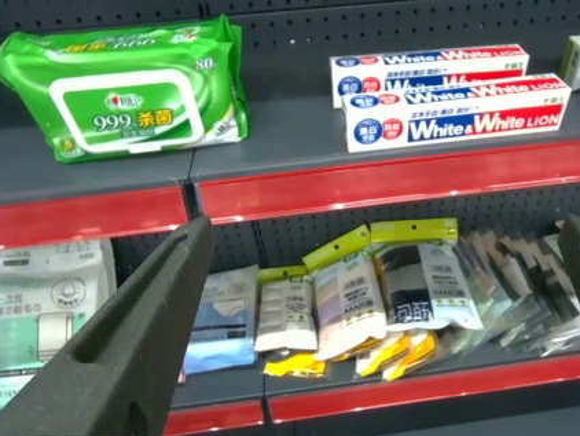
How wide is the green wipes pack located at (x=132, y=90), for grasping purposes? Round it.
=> 11 cm
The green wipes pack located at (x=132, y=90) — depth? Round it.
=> 39 cm
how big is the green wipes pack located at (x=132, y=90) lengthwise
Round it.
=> 18 cm
